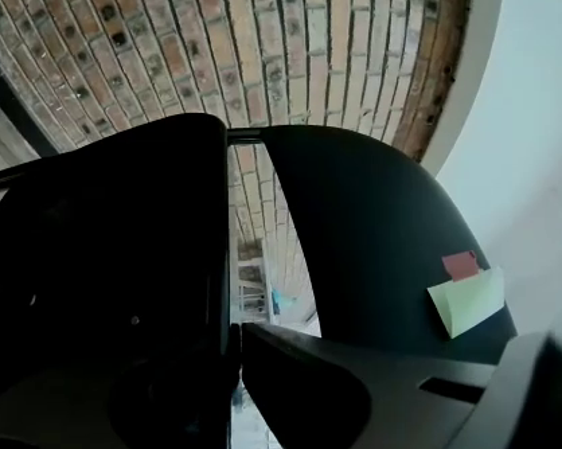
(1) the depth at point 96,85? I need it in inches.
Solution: Approx. 12.7 in
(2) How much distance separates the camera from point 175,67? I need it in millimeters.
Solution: Approx. 371 mm
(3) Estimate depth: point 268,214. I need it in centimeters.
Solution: Approx. 91.4 cm
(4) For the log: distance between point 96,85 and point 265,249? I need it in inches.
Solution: Approx. 39.0 in
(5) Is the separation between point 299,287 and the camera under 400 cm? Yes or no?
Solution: Yes
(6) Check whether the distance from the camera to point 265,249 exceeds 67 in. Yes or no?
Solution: No
